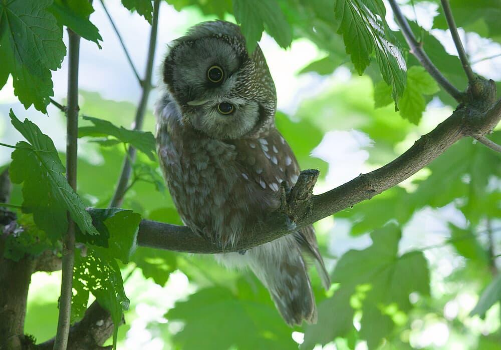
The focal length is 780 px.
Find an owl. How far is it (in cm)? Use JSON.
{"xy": [233, 158], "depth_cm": 60.3}
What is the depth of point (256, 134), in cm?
62.8
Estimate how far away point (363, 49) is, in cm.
44.9
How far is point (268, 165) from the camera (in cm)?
61.3
